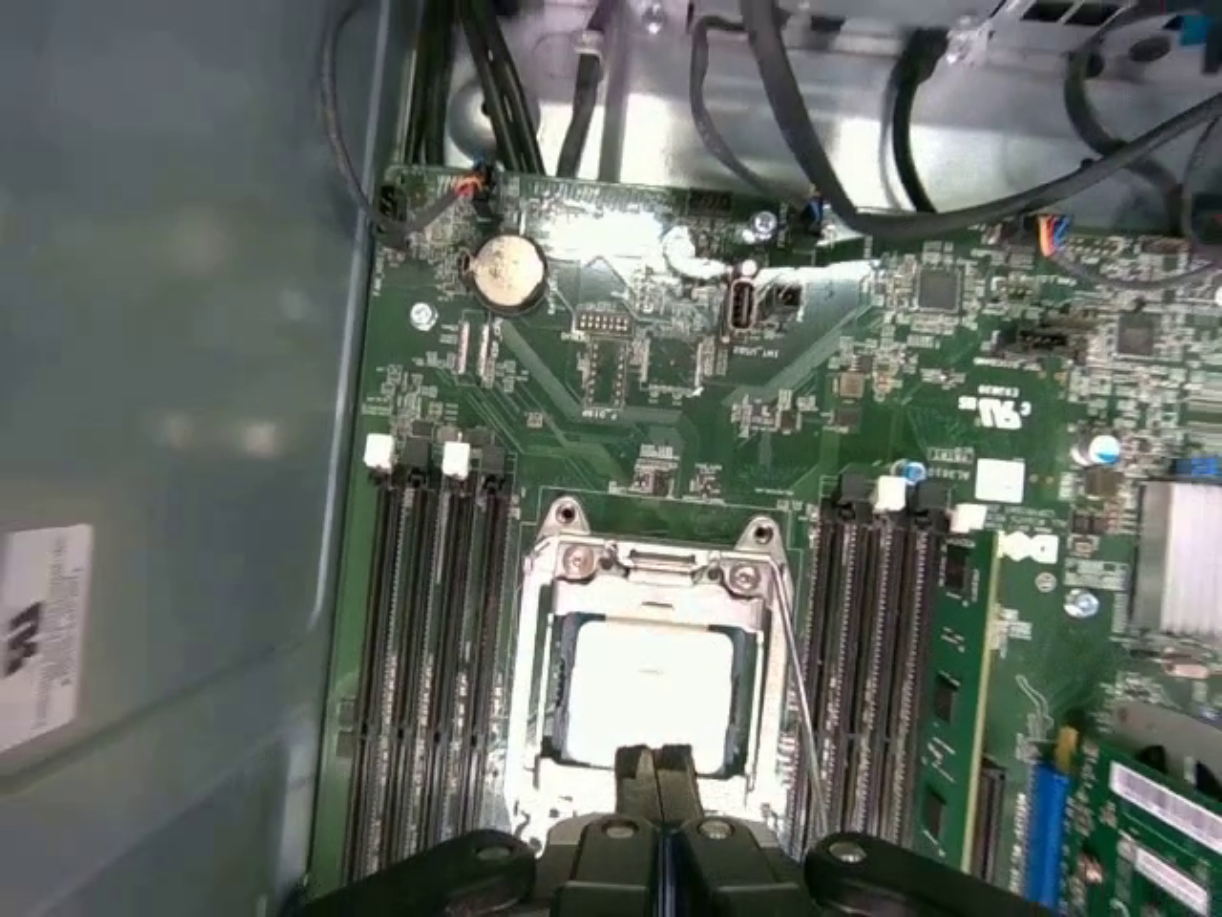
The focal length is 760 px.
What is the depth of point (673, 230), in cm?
21.9
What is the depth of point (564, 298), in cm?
21.8
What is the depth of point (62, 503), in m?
0.11
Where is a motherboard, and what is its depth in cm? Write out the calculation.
Pixel: (673, 428)
Endpoints: (345, 531), (1158, 551)
Apparent size = sqrt((1158 - 345)**2 + (551 - 531)**2) = 813 px
True size ~ 23.0 cm
Distance = focal length * true size / apparent size = 760 * 23.0 / 813 = 21.5 cm
